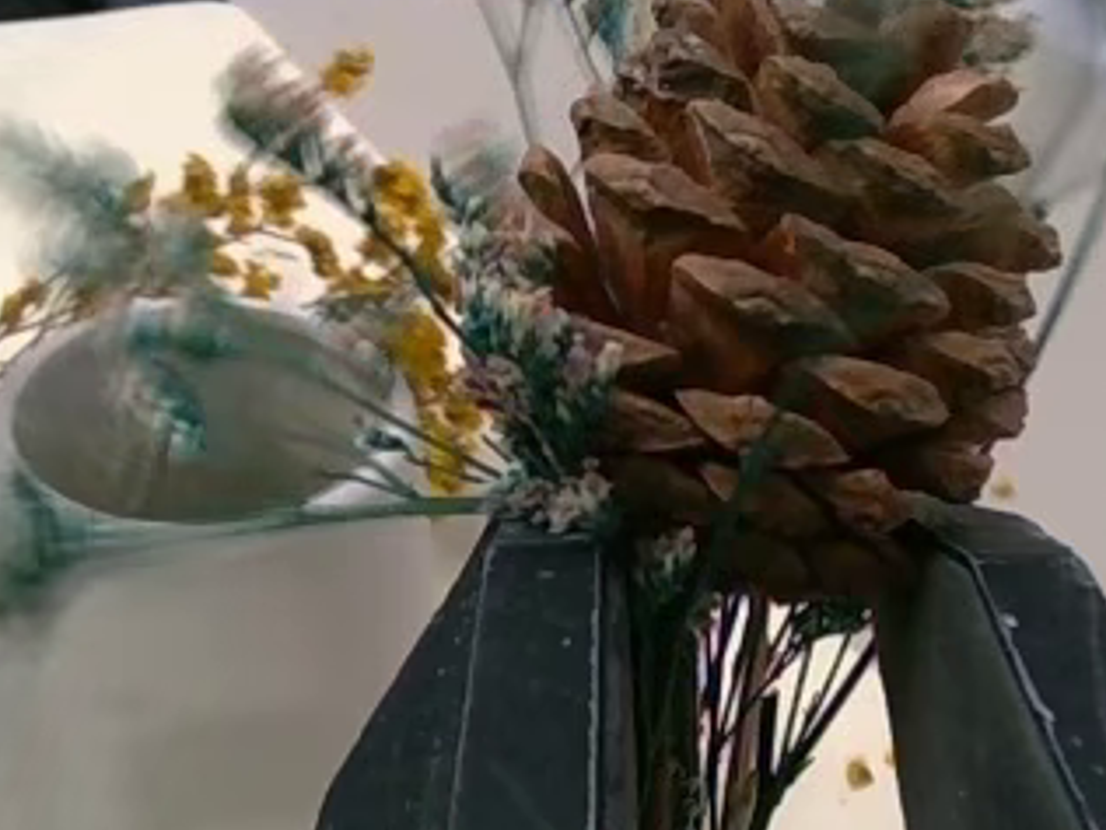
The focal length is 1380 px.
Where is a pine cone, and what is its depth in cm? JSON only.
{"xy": [799, 250], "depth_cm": 8.4}
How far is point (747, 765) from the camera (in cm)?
10.0
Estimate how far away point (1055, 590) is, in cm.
8.1
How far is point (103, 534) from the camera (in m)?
0.162
